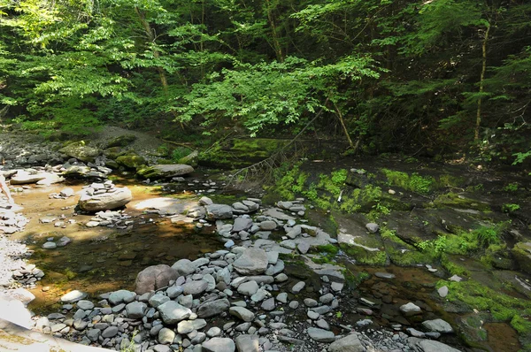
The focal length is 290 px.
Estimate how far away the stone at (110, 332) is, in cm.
357.8
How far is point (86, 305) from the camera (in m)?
4.039
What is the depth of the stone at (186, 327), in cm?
365.0
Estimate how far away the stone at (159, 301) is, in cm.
406.6
